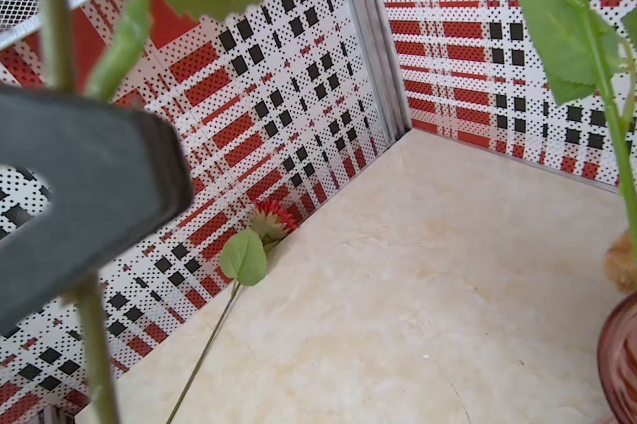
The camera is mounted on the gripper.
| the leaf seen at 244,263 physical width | 72 mm |
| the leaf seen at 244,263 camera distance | 594 mm |
